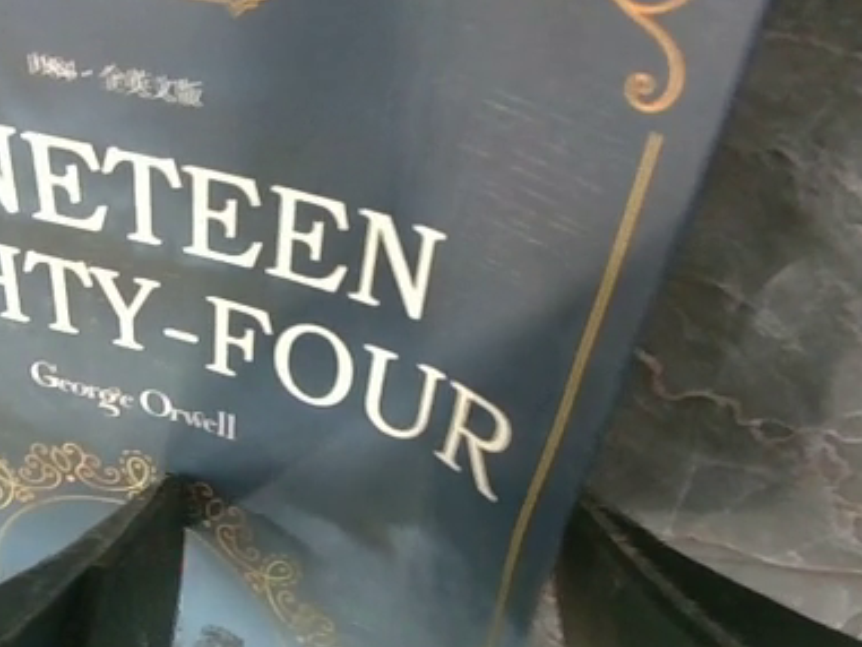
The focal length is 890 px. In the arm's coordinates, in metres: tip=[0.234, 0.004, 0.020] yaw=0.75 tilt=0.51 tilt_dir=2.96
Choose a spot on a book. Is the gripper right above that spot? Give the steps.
Book: pixel (263, 173)
Where the gripper would land: (366, 512)
Offset right in the image ≈ -0.006 m
Offset up in the image ≈ 0.061 m
Image right, in the arm's axes = (cos(yaw), sin(yaw)) = (cos(0.75), sin(0.75)) = (0.732, 0.682)
Image up, in the arm's axes = (-sin(yaw), cos(yaw)) = (-0.682, 0.732)
Move = offset right × image right + offset up × image up = -0.006 × (0.732, 0.682) + 0.061 × (-0.682, 0.732) = (-0.046, 0.041) m
New position = tip + move = (0.234, 0.004) + (-0.046, 0.041) = (0.188, 0.045) m
Distance to move = √((-0.046)² + 0.041²) = 0.062 m
Lined up (within 0.02 m)? 0.062 ≥ 0.02, so no
